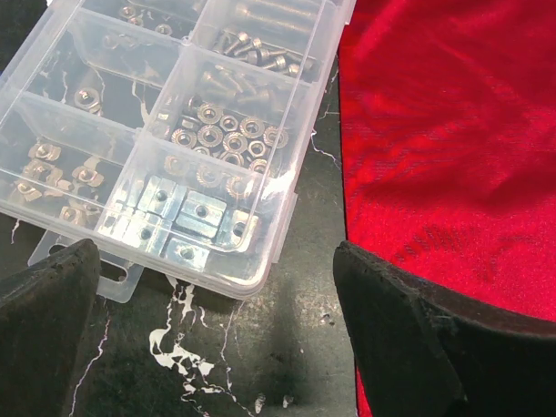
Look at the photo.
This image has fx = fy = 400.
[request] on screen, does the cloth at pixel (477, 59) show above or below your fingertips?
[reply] above
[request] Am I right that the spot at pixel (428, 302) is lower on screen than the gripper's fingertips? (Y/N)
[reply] Y
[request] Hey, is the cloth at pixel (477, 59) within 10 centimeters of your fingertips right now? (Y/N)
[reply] N
